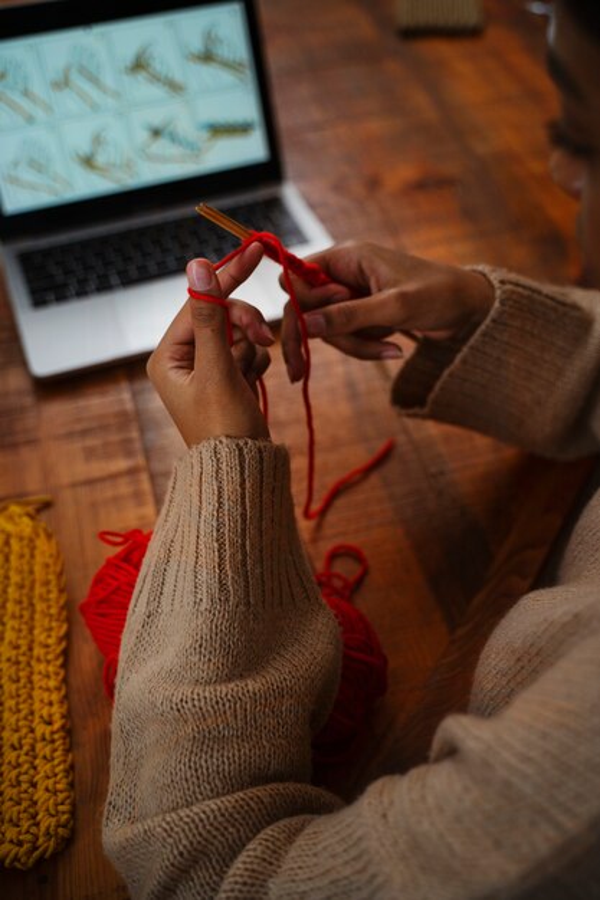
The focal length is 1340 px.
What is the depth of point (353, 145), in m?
1.385
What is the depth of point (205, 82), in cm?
122.1
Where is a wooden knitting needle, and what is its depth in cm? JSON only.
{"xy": [223, 220], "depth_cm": 90.9}
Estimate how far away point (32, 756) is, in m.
0.882
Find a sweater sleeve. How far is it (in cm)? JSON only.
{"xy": [216, 676], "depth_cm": 82.1}
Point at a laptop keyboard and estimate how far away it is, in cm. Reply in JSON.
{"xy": [143, 252], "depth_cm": 121.3}
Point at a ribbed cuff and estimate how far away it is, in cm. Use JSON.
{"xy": [504, 365], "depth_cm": 99.7}
